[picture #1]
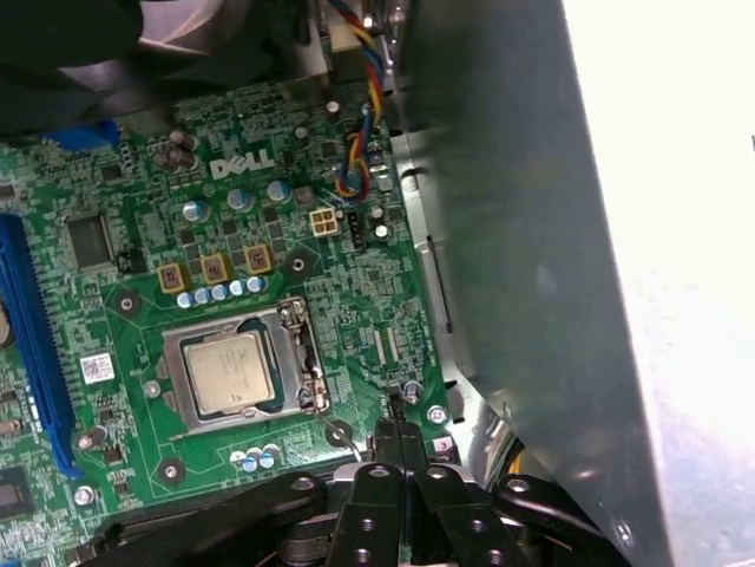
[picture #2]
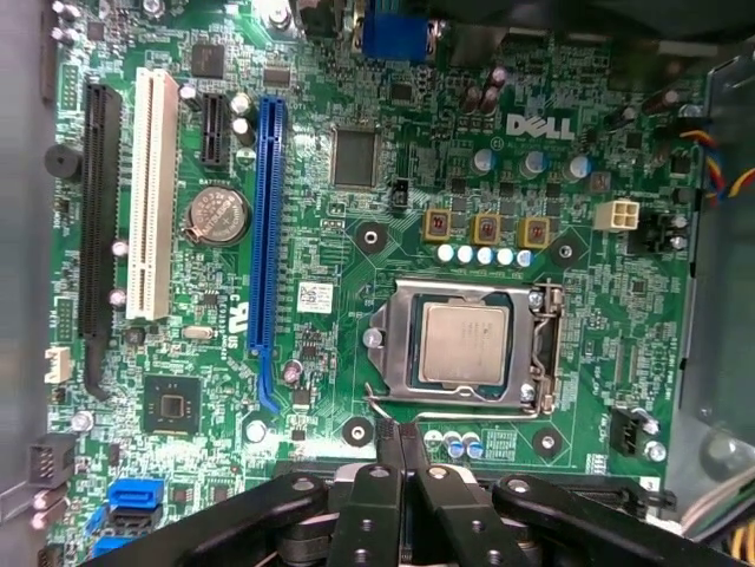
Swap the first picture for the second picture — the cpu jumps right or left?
Right.
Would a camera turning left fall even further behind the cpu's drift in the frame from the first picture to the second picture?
Yes.
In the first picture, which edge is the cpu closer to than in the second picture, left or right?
Left.
